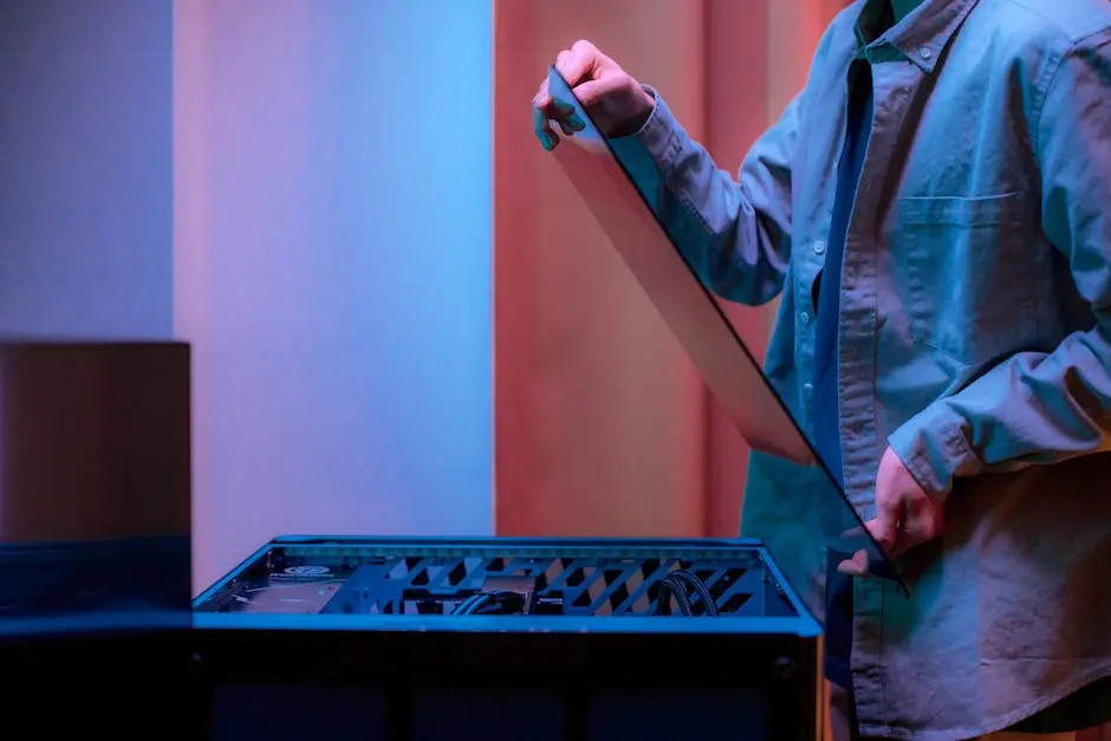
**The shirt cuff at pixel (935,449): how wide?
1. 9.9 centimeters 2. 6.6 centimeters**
2

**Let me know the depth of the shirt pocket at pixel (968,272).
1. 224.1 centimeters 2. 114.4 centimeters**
2

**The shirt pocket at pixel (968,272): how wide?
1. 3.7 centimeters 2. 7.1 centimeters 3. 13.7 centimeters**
3

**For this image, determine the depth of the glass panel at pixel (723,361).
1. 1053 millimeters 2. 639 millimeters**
1

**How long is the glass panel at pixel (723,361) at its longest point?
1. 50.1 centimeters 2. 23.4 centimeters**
1

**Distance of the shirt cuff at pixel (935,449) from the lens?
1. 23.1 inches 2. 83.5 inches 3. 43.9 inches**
3

